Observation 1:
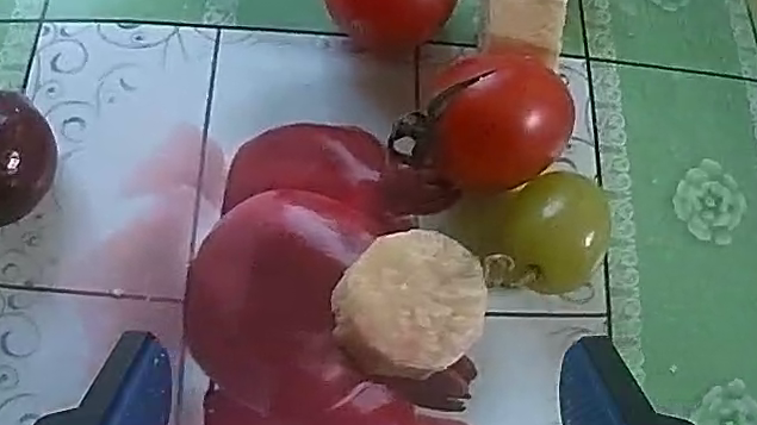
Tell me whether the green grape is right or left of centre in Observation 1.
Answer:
right
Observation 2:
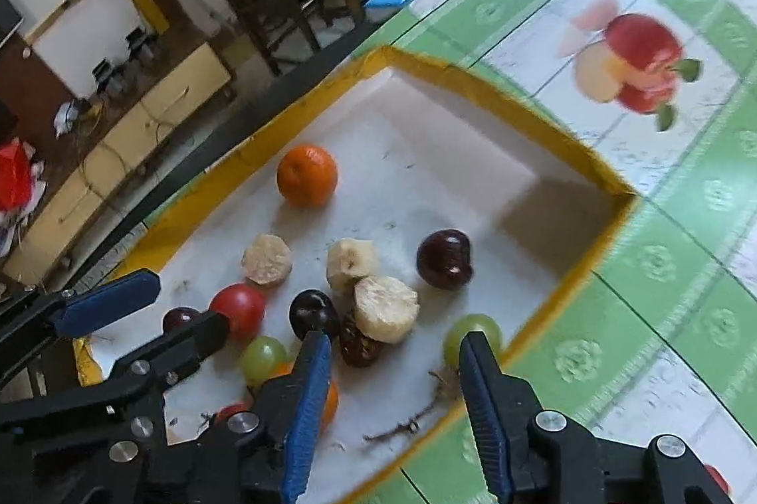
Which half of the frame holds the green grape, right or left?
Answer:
left
